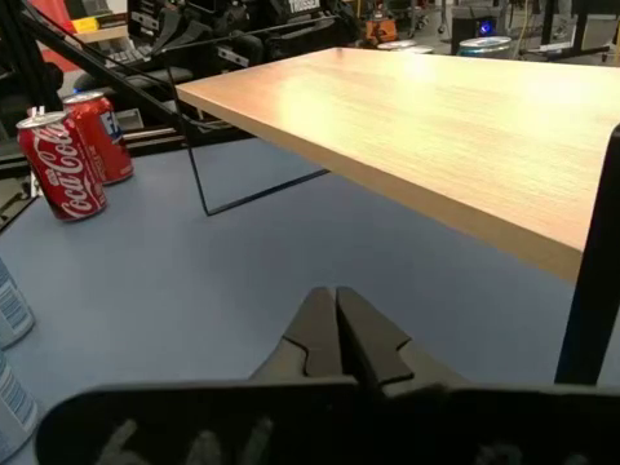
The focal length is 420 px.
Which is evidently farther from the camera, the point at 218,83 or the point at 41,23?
the point at 41,23

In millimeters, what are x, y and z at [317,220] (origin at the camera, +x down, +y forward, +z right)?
(-14, 473, 7)

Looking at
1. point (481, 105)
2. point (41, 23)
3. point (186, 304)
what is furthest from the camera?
point (41, 23)

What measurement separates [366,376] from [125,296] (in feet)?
1.187

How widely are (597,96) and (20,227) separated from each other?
2.063ft

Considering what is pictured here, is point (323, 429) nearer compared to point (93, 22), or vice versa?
point (323, 429)

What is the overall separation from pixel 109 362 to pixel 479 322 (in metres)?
0.283

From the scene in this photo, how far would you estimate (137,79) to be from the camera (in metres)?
0.779

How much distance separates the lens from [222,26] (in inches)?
21.26

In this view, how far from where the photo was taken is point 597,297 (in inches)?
4.31

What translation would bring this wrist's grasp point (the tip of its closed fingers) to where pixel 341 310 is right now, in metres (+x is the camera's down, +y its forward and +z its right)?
(-0.003, -0.021, 0.000)

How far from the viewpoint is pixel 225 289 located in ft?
1.226

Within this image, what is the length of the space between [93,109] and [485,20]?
15.993ft

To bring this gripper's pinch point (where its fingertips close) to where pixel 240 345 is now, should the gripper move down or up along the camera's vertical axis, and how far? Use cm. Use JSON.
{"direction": "down", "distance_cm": 6.7}

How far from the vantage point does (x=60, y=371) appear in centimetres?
30.7

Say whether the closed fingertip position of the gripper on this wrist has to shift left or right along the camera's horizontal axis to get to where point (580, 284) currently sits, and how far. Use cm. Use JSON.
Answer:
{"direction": "right", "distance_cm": 6.5}

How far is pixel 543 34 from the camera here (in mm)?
4430

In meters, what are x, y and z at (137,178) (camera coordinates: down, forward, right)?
(-0.084, 0.645, -0.272)

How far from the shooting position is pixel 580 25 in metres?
4.245

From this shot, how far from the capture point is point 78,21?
286.3 cm

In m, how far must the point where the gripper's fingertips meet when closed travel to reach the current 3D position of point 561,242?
0.066

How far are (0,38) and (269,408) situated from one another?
0.840m

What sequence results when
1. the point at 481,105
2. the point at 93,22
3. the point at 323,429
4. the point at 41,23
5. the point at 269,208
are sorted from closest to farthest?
1. the point at 323,429
2. the point at 481,105
3. the point at 269,208
4. the point at 41,23
5. the point at 93,22

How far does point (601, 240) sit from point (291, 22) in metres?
0.701

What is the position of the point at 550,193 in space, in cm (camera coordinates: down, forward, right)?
(-1.3, 14.1, 8.0)

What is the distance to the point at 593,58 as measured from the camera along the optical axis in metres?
3.810

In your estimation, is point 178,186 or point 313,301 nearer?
point 313,301
